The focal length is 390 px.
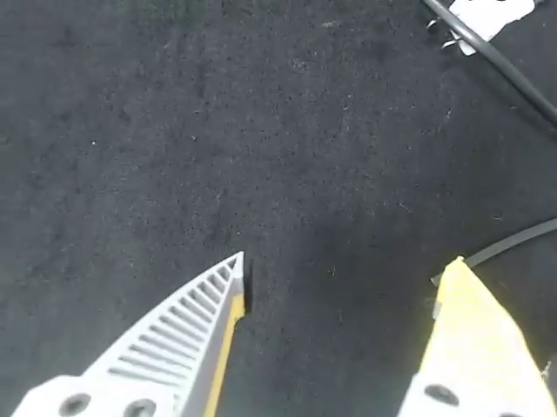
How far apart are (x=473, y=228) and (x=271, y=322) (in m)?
0.099

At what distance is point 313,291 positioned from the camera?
173 mm

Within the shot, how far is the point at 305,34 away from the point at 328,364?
14.8cm

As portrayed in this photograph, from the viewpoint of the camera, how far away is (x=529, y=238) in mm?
178

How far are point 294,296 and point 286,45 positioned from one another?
0.114m

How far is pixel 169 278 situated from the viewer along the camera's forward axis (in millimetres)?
172

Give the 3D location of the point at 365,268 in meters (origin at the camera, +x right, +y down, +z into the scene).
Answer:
(0.043, 0.028, 0.175)

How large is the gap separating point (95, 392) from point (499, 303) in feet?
0.555

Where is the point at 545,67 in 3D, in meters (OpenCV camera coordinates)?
(0.130, -0.064, 0.186)

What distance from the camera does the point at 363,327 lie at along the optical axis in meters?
0.172

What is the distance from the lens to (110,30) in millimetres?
181

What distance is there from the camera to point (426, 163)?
0.180m

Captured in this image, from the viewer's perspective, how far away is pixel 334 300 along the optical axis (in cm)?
17.3

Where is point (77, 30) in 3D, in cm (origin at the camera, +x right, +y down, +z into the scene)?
(-8.7, -7.9, 18.1)

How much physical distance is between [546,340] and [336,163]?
12.1 cm

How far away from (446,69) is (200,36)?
4.52 inches

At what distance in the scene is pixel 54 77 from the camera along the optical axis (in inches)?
7.04

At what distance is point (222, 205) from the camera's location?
175 millimetres
